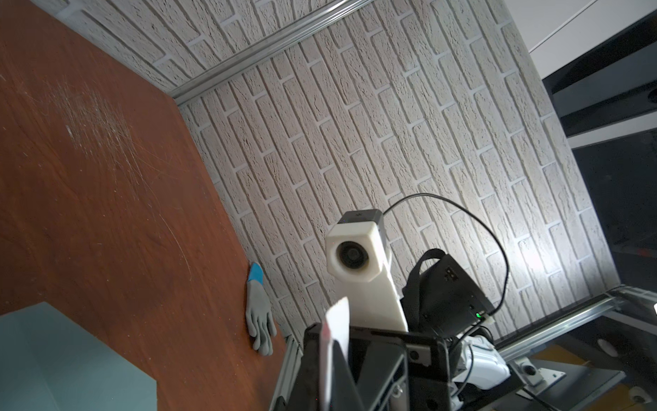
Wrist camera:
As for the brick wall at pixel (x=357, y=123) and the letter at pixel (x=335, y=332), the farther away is the brick wall.
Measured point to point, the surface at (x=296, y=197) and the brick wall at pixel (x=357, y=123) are 26.6 cm apart.
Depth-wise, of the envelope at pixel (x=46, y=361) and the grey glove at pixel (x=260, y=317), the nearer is the envelope.
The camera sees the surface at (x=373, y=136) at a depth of 69.6 cm.
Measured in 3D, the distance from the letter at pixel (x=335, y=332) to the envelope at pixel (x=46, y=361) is 26.6 cm.
